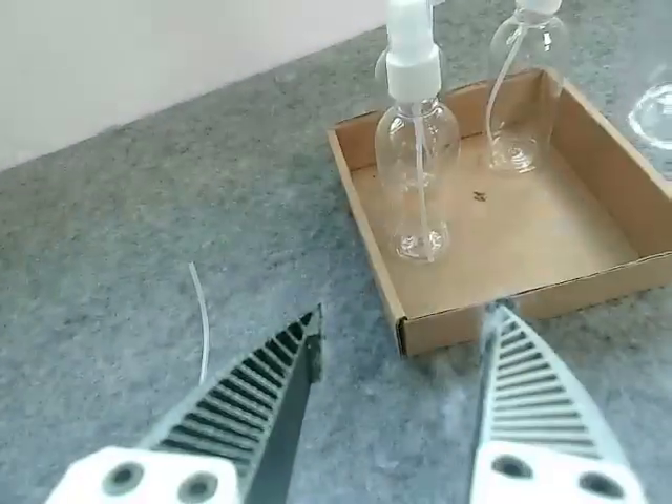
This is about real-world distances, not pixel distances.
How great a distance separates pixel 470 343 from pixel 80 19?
14.53 inches

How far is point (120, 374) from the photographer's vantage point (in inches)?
10.67

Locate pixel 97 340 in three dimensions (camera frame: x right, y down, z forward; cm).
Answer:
(-14.4, 5.4, 28.8)

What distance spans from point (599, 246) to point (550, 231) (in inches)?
1.03

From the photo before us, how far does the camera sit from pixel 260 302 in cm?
28.4

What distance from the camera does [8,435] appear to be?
0.259 meters

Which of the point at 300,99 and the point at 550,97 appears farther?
the point at 300,99

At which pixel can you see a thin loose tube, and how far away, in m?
(205, 323), 0.282 m

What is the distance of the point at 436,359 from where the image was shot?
245 mm

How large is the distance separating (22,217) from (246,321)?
0.721ft

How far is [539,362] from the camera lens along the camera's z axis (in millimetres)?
100

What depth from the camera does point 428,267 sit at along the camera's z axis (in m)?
0.278

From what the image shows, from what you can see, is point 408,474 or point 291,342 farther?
point 408,474

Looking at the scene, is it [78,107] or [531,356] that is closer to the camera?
[531,356]

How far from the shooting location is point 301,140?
370mm

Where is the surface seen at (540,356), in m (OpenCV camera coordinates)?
(0.044, 0.022, 0.102)

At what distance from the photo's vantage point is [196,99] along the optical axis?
1.407 feet

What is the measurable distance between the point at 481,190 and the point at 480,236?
38mm
